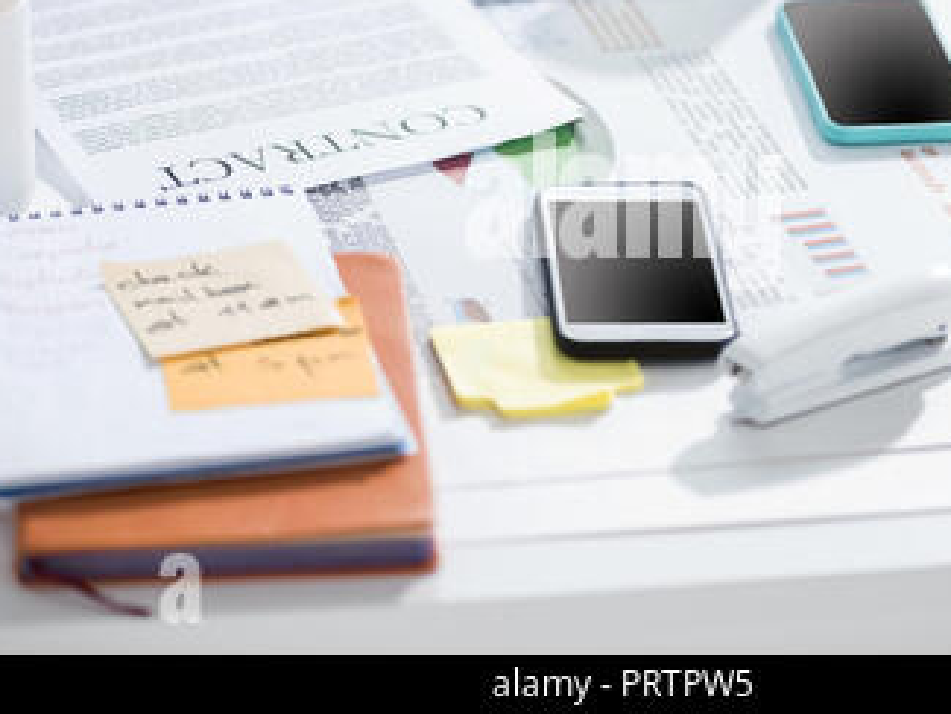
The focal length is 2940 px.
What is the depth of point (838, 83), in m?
1.229
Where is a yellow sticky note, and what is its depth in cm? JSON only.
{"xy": [217, 299], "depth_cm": 106.0}
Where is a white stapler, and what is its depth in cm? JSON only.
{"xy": [847, 346], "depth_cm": 105.0}
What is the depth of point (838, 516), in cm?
100.9
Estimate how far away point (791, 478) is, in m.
1.024
